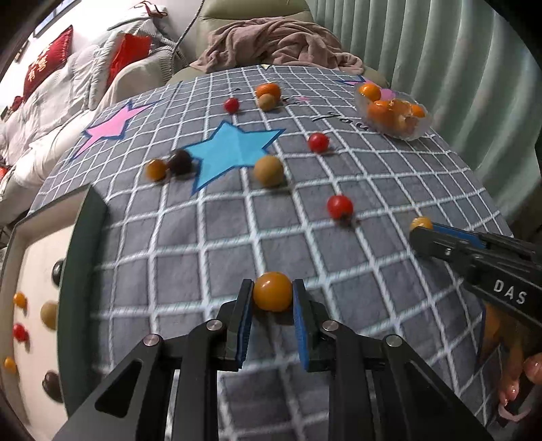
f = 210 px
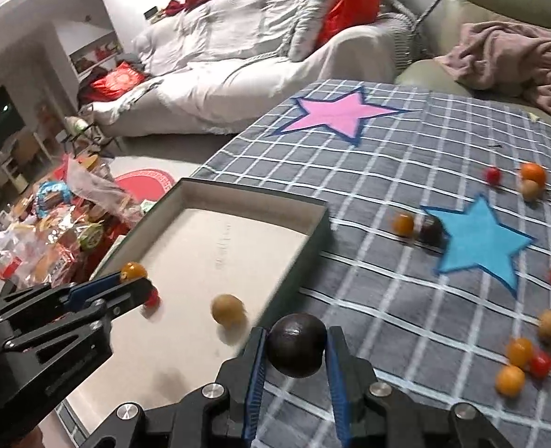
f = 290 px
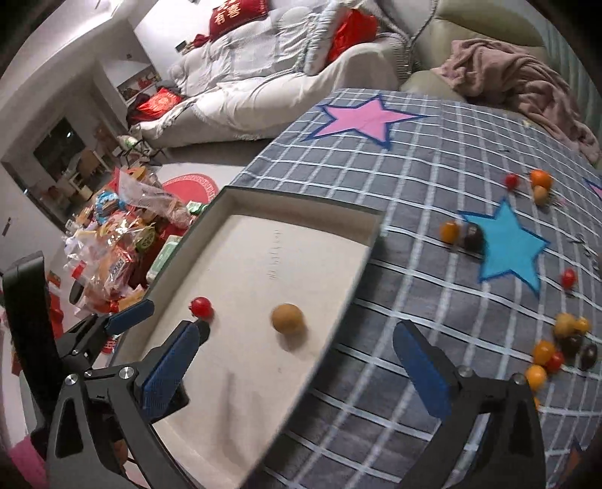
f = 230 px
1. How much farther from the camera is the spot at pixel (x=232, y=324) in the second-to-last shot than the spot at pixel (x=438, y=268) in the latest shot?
3.2 centimeters
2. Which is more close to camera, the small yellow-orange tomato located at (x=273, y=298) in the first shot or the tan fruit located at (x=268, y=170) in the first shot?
the small yellow-orange tomato
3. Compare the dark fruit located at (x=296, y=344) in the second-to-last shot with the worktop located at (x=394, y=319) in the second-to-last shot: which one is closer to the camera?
the dark fruit
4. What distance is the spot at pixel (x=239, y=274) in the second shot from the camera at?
26.6 centimeters
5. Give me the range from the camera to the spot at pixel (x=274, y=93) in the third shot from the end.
26.0 centimeters
